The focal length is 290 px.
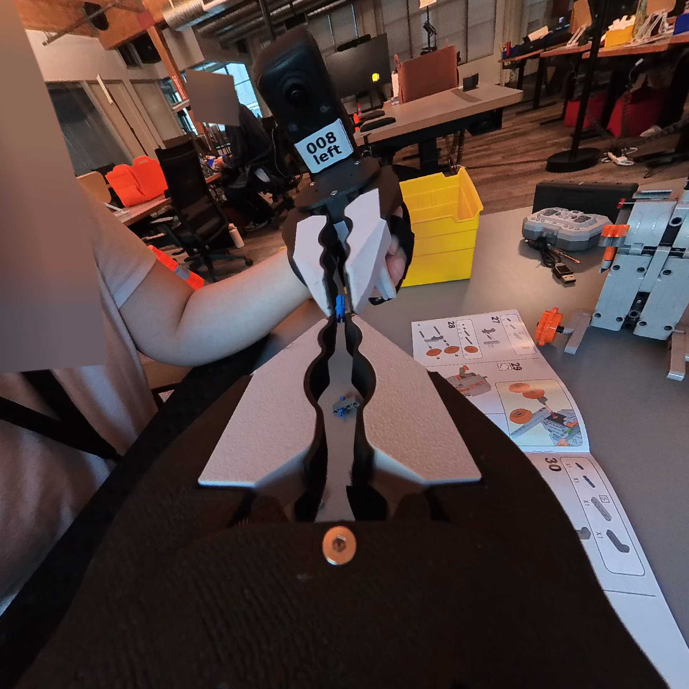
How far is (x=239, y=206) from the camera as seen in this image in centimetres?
333.8

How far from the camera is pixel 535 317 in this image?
333 mm

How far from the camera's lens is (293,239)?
20.4cm

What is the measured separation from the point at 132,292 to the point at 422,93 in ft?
9.06

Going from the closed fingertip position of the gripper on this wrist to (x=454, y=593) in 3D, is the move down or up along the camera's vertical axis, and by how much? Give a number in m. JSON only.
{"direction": "down", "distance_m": 0.052}

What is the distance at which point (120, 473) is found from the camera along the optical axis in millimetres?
290

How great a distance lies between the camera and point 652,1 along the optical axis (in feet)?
6.62

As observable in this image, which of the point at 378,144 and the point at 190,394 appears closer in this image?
the point at 190,394

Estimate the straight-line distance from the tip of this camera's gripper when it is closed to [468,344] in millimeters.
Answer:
225

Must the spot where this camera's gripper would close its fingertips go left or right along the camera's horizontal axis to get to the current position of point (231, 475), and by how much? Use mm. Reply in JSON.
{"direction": "left", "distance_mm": 24}

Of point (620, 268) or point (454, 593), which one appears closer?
point (454, 593)

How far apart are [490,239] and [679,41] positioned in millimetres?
2602

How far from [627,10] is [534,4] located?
10.137ft

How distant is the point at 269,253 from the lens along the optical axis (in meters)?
2.81

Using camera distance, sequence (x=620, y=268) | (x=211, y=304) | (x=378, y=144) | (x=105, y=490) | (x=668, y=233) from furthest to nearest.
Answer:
1. (x=378, y=144)
2. (x=211, y=304)
3. (x=105, y=490)
4. (x=620, y=268)
5. (x=668, y=233)

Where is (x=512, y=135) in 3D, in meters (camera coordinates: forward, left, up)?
(3.816, -2.215, 2.764)

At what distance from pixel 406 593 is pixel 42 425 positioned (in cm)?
33.5

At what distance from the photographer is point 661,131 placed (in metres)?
2.35

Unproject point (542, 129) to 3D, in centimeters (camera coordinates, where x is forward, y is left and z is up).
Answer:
(362.8, -247.9, 269.5)

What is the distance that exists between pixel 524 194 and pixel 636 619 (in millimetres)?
2903

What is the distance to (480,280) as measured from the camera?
41.6 centimetres

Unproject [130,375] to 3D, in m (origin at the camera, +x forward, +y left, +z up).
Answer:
(0.343, 0.254, -0.036)

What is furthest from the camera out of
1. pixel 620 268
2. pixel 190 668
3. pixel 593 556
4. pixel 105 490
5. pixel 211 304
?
pixel 211 304

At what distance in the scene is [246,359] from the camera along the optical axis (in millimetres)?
387

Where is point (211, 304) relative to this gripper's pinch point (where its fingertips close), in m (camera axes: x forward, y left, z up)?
(0.202, 0.161, 0.036)

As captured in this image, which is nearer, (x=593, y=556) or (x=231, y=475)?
(x=231, y=475)

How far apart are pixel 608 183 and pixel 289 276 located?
0.46m
